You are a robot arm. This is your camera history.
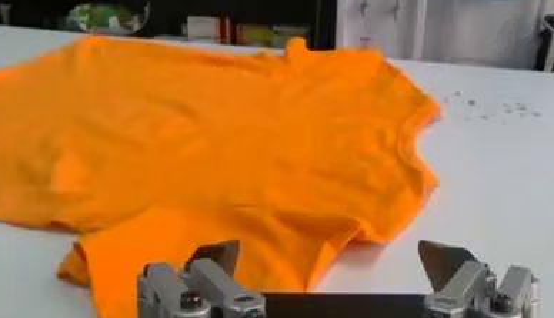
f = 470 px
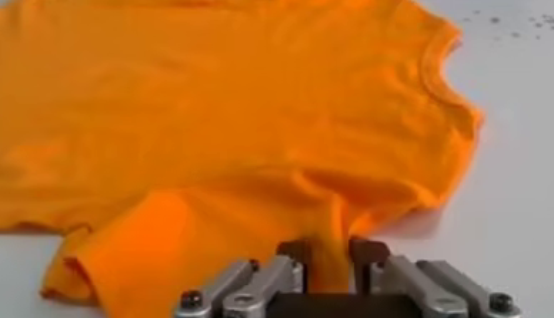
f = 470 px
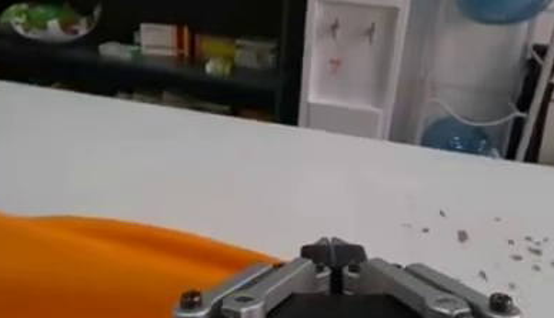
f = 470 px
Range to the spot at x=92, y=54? The spot at x=92, y=54 sits about 173.8 centimeters away.
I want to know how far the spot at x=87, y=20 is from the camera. Depth: 187.5 centimeters.
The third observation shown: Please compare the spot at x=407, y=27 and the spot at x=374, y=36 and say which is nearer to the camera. The spot at x=374, y=36.
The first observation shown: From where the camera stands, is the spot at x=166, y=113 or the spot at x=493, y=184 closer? Pretty sure it's the spot at x=493, y=184.
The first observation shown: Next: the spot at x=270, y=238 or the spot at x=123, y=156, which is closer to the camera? The spot at x=270, y=238 is the nearer one.
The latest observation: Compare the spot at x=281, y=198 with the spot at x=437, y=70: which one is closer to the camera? The spot at x=281, y=198, by the look of it.
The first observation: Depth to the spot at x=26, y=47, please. Approximately 74.5 centimeters.
